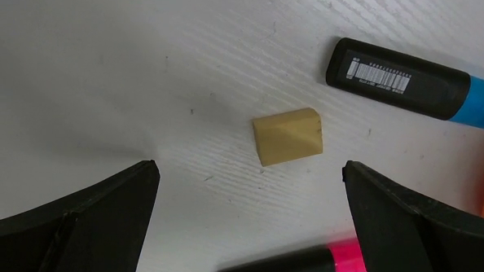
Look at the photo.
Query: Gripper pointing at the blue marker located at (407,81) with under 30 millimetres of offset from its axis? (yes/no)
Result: no
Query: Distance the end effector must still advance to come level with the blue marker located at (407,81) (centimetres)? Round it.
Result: 3 centimetres
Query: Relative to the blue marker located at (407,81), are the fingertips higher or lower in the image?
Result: lower
